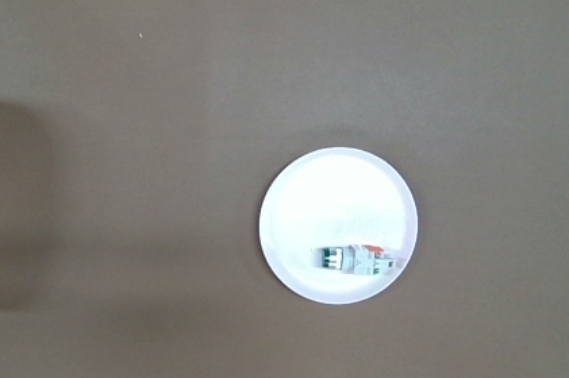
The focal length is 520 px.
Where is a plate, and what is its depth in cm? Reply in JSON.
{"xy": [339, 196], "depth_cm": 61.7}
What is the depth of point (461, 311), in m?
0.633
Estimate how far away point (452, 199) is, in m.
0.620
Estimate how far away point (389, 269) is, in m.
0.609
